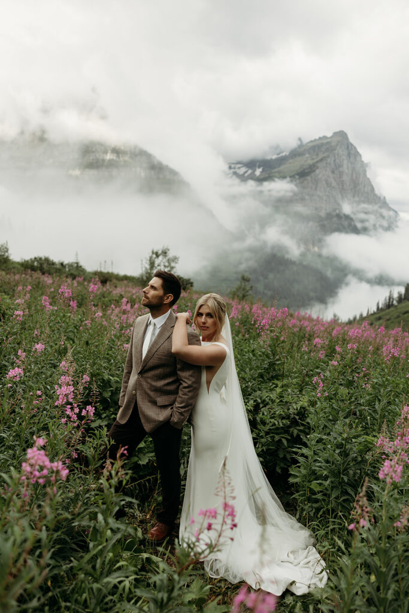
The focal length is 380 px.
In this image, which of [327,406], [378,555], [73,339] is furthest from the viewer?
[73,339]

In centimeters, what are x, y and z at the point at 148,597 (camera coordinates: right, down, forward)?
(-34, 175, 226)

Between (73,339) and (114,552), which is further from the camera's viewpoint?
(73,339)

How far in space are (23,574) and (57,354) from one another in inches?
181

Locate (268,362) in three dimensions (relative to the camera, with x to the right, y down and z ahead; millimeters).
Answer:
(1005, 878, 5910)

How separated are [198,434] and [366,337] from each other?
732 cm

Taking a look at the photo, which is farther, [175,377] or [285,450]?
[285,450]

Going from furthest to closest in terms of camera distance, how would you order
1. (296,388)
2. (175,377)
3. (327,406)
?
(296,388)
(327,406)
(175,377)

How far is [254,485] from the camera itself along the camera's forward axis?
427 centimetres

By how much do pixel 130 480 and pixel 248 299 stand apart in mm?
13427

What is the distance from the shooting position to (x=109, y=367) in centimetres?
558

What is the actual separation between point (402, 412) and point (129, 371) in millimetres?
2753

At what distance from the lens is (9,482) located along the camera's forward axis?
1.98 m

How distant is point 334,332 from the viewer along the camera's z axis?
10000 millimetres

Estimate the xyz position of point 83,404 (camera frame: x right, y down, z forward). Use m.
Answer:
(-1.69, 1.37, 5.27)

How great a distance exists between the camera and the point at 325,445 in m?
4.41

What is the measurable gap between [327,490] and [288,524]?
65cm

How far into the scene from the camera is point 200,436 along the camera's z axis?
397 centimetres

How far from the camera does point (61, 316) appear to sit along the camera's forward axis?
25.5ft

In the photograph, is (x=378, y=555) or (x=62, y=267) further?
(x=62, y=267)

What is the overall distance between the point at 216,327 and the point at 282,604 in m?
2.60

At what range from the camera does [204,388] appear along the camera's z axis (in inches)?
156

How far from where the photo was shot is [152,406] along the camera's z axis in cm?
379
